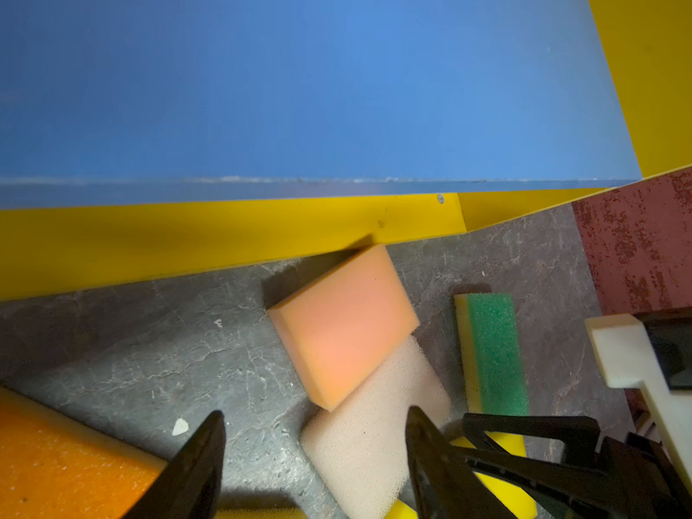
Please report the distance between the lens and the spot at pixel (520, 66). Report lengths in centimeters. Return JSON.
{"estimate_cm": 15.1}
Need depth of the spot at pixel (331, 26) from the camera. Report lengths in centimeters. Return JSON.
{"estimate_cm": 8.7}
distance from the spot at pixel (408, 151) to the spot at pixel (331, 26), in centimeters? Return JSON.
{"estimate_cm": 4.1}
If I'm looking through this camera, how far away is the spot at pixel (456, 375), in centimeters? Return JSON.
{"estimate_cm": 29.9}
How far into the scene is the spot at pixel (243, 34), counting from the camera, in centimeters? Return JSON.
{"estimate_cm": 7.0}
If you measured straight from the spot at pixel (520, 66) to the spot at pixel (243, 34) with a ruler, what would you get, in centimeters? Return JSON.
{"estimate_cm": 14.0}
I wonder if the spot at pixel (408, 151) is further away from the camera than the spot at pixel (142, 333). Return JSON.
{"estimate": false}
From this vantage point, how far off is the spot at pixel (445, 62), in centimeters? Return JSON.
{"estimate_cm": 11.6}
